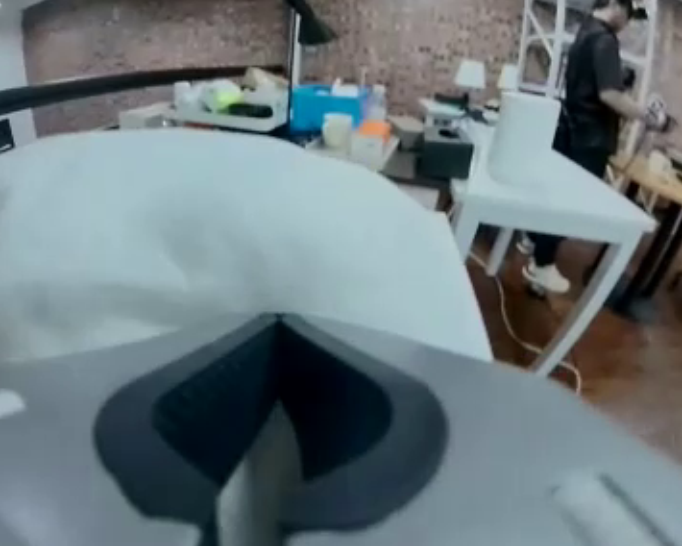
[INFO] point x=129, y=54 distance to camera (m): 2.305
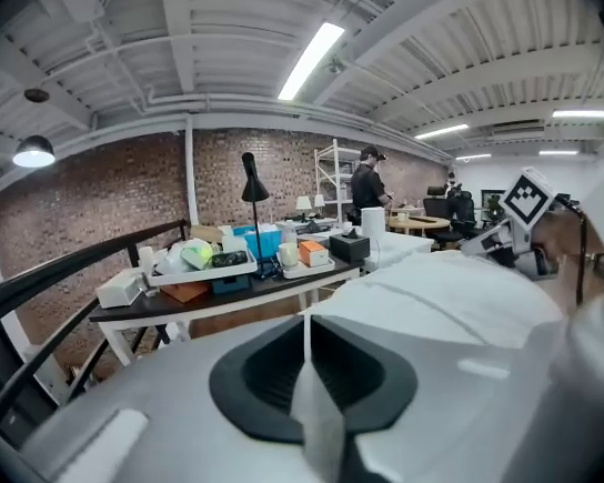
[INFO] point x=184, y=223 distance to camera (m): 2.186
